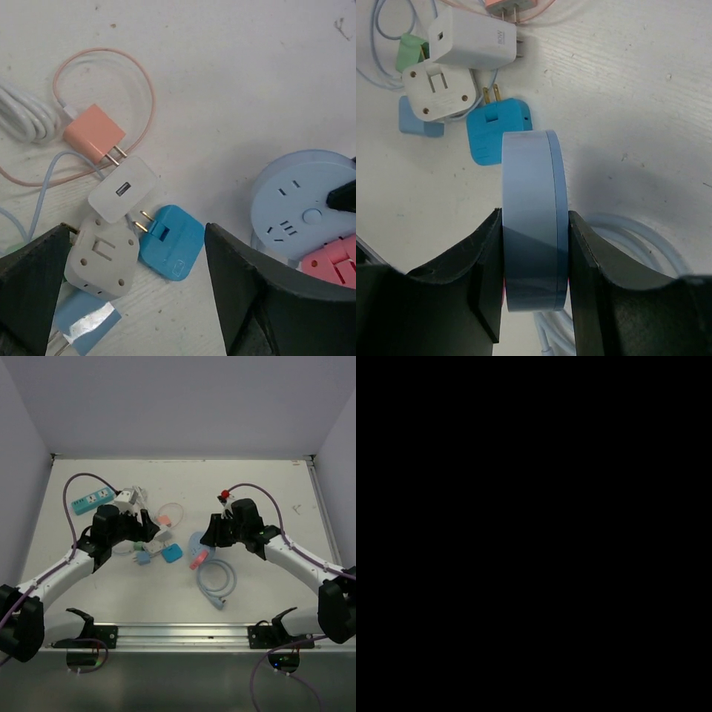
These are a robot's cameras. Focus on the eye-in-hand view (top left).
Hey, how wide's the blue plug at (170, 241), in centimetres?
around 5.7 centimeters

